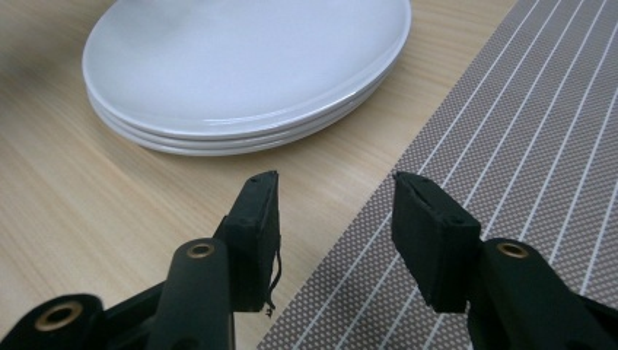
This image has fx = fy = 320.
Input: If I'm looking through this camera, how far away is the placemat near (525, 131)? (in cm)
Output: around 17 centimeters
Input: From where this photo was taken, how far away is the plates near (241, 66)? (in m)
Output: around 0.21 meters
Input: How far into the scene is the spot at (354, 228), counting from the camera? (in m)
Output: around 0.15 meters
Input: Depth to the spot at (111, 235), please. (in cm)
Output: around 16 centimeters
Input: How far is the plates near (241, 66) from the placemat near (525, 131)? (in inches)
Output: around 7 inches
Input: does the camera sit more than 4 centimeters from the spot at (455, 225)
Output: yes
